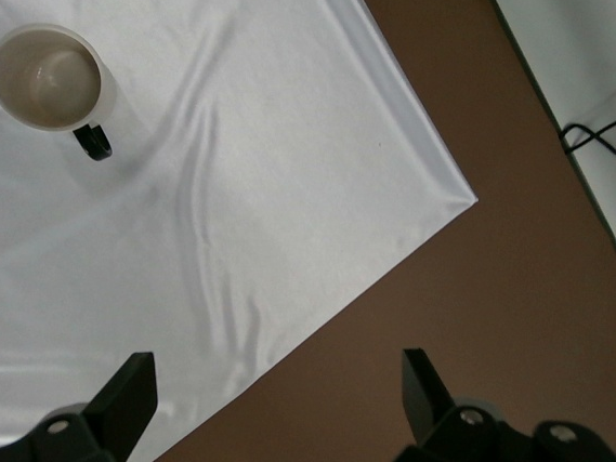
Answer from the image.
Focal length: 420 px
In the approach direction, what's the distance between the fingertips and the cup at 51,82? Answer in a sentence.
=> The fingertips would draw level with the cup at 51,82 after a forward move of 30.1 centimetres.
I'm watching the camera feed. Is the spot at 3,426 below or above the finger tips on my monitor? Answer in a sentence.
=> The spot at 3,426 appears below the finger tips in the picture.
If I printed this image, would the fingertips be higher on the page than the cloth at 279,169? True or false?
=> False.
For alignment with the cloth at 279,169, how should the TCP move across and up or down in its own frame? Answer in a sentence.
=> The sideways and vertical offset from the gripper's axis to the cloth at 279,169 is 2.1 centimetres to the left and 6.1 centimetres up.
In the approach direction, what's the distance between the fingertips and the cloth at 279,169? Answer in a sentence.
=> The fingertips would draw level with the cloth at 279,169 after a forward move of 36.8 centimetres.
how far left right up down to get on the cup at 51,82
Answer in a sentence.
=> To center the cup at 51,82 on the tool axis, the gripper moves 26.0 centimetres to the left and 15.6 centimetres up.
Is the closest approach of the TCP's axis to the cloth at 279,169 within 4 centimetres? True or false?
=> False.
